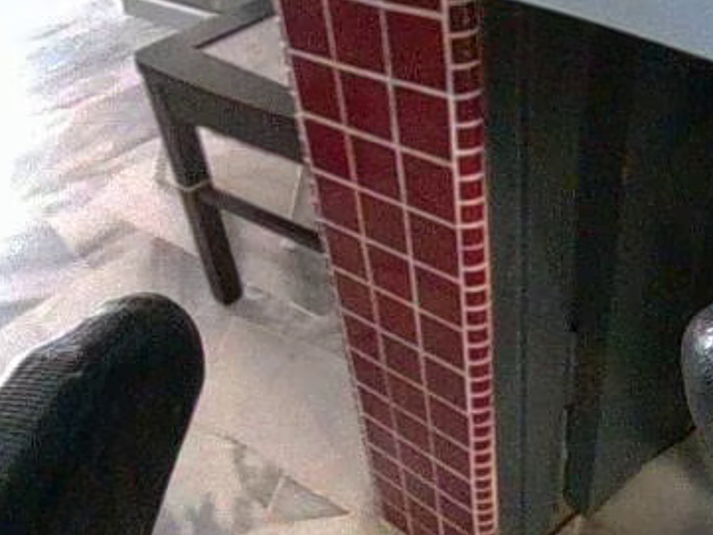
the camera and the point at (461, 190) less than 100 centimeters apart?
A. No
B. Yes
B
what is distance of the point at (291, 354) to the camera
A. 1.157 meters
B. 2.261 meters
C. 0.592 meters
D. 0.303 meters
A
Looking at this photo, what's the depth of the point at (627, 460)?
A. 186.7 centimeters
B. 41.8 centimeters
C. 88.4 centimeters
C
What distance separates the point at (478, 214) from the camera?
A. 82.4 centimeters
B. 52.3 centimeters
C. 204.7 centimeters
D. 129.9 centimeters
B
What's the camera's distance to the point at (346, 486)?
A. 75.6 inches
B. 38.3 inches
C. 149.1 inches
B
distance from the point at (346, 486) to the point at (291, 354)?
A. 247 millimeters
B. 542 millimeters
A
